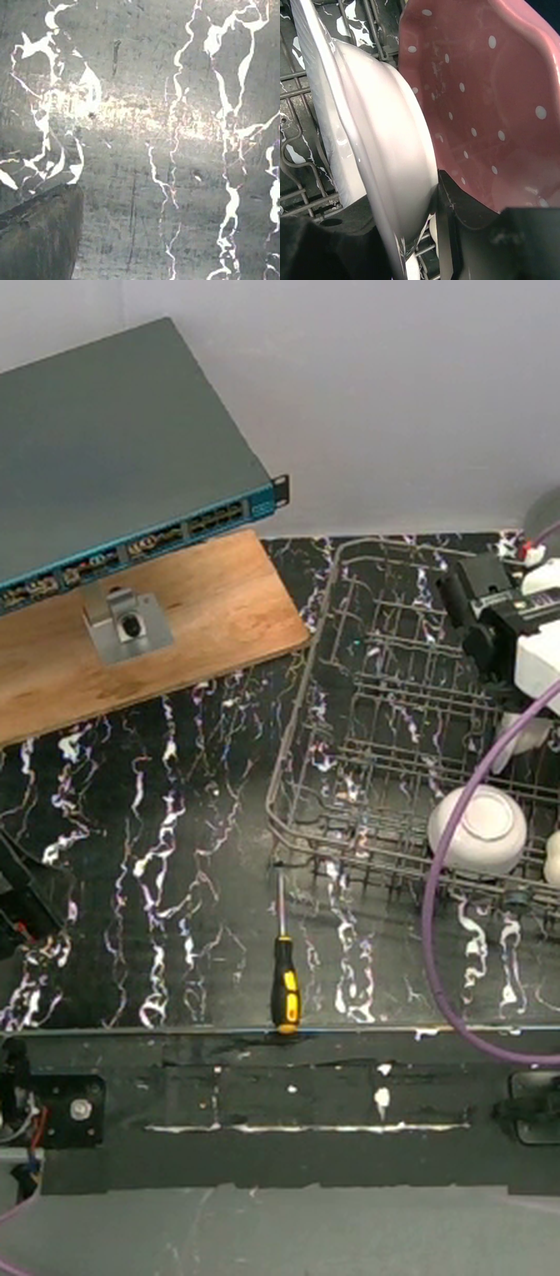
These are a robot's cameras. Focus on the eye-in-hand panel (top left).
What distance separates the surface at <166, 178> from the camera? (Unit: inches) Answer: Depth: 13.4 inches.
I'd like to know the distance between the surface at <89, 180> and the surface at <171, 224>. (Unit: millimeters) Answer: About 58 millimeters, straight-line.
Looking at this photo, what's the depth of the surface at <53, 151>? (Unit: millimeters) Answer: 323 millimeters, roughly.
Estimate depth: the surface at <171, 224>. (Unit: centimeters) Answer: Roughly 33.9 centimeters from the viewpoint.
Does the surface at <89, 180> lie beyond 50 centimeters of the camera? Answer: Nope.
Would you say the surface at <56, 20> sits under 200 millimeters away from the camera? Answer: Nope.
